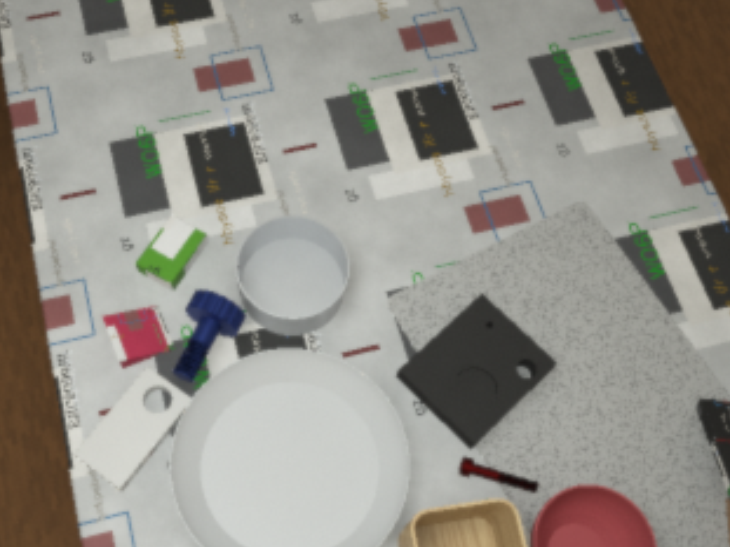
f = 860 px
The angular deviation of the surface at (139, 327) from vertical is 67 degrees.
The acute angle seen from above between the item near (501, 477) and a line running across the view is 15 degrees.
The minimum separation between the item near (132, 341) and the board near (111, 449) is 1.0 cm.
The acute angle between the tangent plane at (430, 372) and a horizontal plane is 0 degrees.
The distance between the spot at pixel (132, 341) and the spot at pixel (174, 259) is 8.0 cm.
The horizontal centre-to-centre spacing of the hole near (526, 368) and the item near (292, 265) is 21.1 cm.
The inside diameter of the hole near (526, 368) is 1.7 cm.
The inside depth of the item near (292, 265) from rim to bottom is 3.7 cm.
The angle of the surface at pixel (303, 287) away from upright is 90 degrees.
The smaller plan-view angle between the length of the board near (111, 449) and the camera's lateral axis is 56 degrees.
